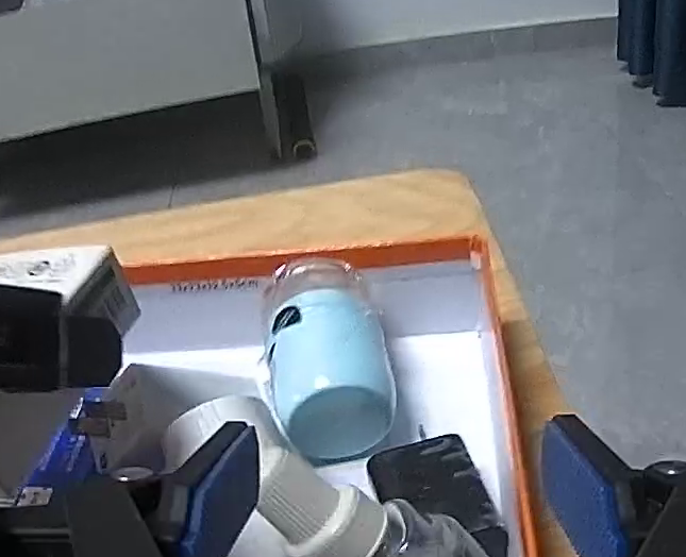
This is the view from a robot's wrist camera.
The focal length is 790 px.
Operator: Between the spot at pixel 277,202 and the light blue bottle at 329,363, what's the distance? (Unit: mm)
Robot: Roughly 216 mm.
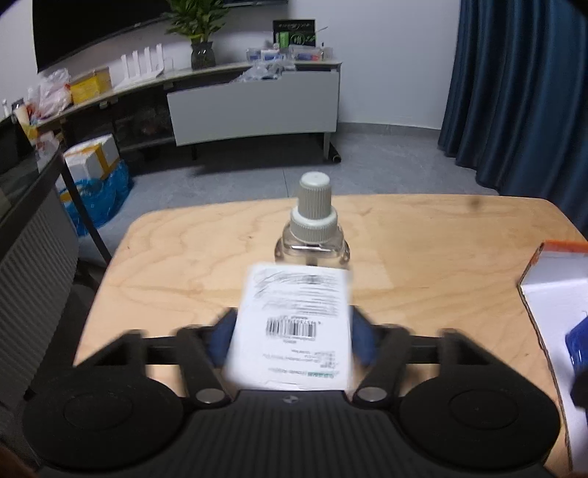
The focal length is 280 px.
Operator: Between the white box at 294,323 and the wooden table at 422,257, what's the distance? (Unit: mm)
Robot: Roughly 128 mm.
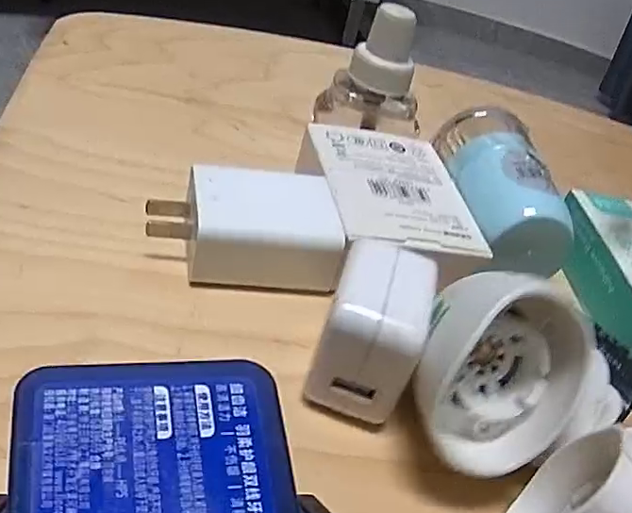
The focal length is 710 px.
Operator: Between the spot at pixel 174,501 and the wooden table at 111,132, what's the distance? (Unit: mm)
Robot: Roughly 215 mm.
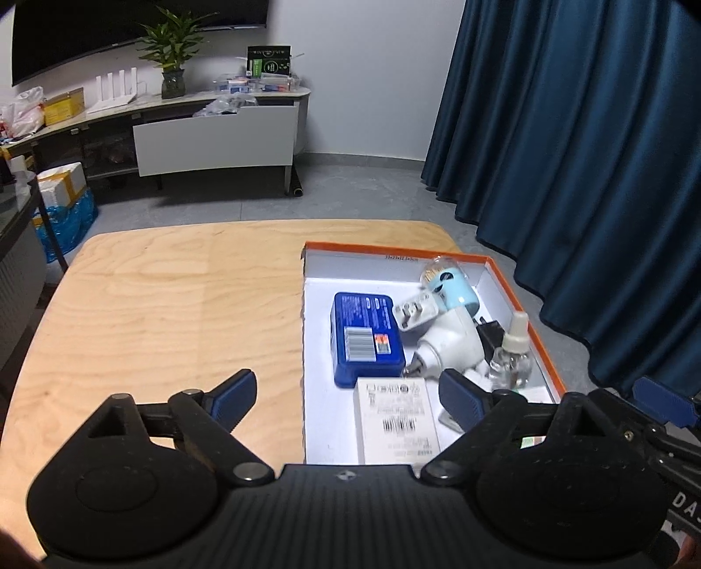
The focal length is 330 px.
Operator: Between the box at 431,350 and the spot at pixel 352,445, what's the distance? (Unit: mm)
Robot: Roughly 109 mm.
